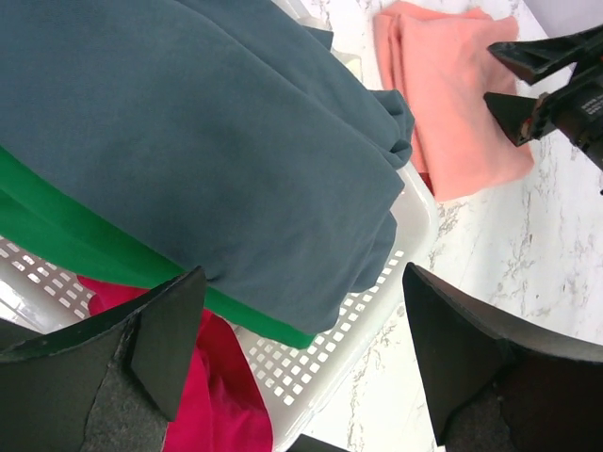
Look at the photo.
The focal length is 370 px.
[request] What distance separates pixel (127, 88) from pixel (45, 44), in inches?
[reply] about 1.1 in
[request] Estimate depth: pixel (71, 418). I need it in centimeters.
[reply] about 6.6 cm
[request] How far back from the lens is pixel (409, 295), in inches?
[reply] about 5.6 in
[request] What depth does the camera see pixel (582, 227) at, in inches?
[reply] about 25.8 in
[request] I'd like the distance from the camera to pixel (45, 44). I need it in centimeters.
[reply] about 12.9 cm
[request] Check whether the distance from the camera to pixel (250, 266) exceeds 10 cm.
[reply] yes
